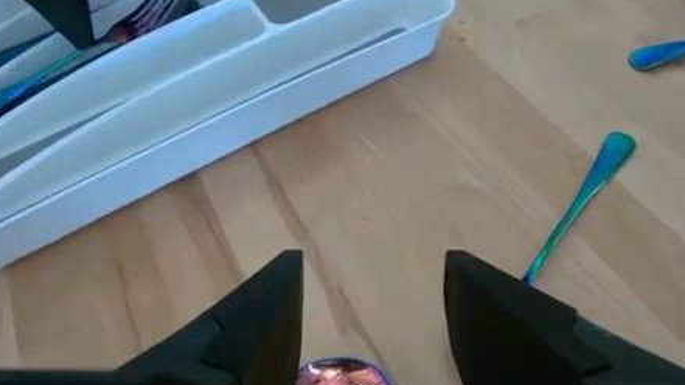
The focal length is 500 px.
Q: how far in front of the tool tip is the teal handle located at (620, 143), along the approach
I need it in cm. Leave out the unit.
A: 22.0
Q: lateral delta fingertips to the spoon located at (654, 55)
I need it in cm.
A: right: 23.0
Q: Determine if the teal handle located at (620, 143) is positioned left of the end effector. Reply YES or NO.
A: NO
Q: In image space from the wrist cam, does the gripper go up or down toward the spoon located at (654, 55)?
A: up
Q: Would the spoon located at (654, 55) remain out ahead of the end effector after it moves 20 centimetres forward? Reply YES or NO.
A: YES
